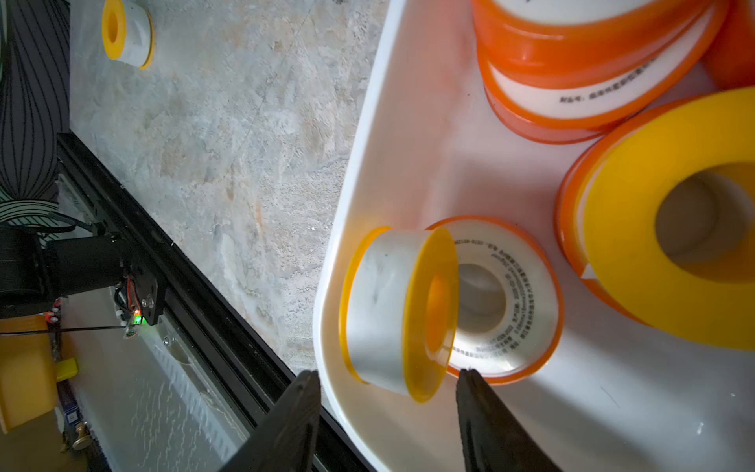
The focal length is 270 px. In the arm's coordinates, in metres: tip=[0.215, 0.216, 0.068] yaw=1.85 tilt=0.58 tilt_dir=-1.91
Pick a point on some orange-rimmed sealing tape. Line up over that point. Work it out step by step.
Orange-rimmed sealing tape: at (509, 325)
Spot straight below the gripper: (439, 312)
Error right in the image ~ 0.038 m
Error up in the image ~ 0.013 m, after correcting for the viewing angle (in raw pixels, the point is below the landing spot)
Image right, in the arm's axes = (cos(yaw), sin(yaw)) = (cos(1.85), sin(1.85)) = (-0.276, 0.961)
Image up, in the arm's axes = (-sin(yaw), cos(yaw)) = (-0.961, -0.276)
Move = error right * image right + error up * image up = 0.038 * (-0.276, 0.961) + 0.013 * (-0.961, -0.276) = (-0.023, 0.033) m
Target = tip + move = (0.215, 0.216) + (-0.023, 0.033) = (0.192, 0.249) m
Length of the move = sqrt((-0.023)**2 + 0.033**2) = 0.040 m
Lined up to begin with (within 0.02 m)? 0.040 >= 0.02, so no
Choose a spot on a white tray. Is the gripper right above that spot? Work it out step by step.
White tray: at (638, 399)
Spot straight below the gripper: (439, 312)
Error right in the image ~ 0.088 m
Error up in the image ~ -0.016 m
Image right, in the arm's axes = (cos(yaw), sin(yaw)) = (cos(1.85), sin(1.85)) = (-0.276, 0.961)
Image up, in the arm's axes = (-sin(yaw), cos(yaw)) = (-0.961, -0.276)
Move = error right * image right + error up * image up = 0.088 * (-0.276, 0.961) + (-0.016) * (-0.961, -0.276) = (-0.009, 0.089) m
Target = tip + move = (0.215, 0.216) + (-0.009, 0.089) = (0.206, 0.305) m
Length of the move = sqrt((-0.009)**2 + 0.089**2) = 0.089 m
Lined up (within 0.02 m)? 0.089 >= 0.02, so no
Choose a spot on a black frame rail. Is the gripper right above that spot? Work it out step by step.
Black frame rail: at (253, 376)
Spot straight below the gripper: (439, 312)
Error right in the image ~ -0.177 m
Error up in the image ~ -0.098 m
Image right, in the arm's axes = (cos(yaw), sin(yaw)) = (cos(1.85), sin(1.85)) = (-0.276, 0.961)
Image up, in the arm's axes = (-sin(yaw), cos(yaw)) = (-0.961, -0.276)
Move = error right * image right + error up * image up = -0.177 * (-0.276, 0.961) + (-0.098) * (-0.961, -0.276) = (0.143, -0.143) m
Target = tip + move = (0.215, 0.216) + (0.143, -0.143) = (0.358, 0.073) m
Length of the move = sqrt(0.143**2 + (-0.143)**2) = 0.202 m
Lined up (within 0.02 m)? 0.202 >= 0.02, so no
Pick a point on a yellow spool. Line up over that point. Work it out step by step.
Yellow spool: at (696, 299)
Spot straight below the gripper: (439, 312)
Error right in the image ~ 0.080 m
Error up in the image ~ 0.039 m
Image right, in the arm's axes = (cos(yaw), sin(yaw)) = (cos(1.85), sin(1.85)) = (-0.276, 0.961)
Image up, in the arm's axes = (-sin(yaw), cos(yaw)) = (-0.961, -0.276)
Move = error right * image right + error up * image up = 0.080 * (-0.276, 0.961) + 0.039 * (-0.961, -0.276) = (-0.060, 0.066) m
Target = tip + move = (0.215, 0.216) + (-0.060, 0.066) = (0.155, 0.282) m
Length of the move = sqrt((-0.060)**2 + 0.066**2) = 0.089 m
Lined up to begin with (within 0.02 m)? 0.089 >= 0.02, so no
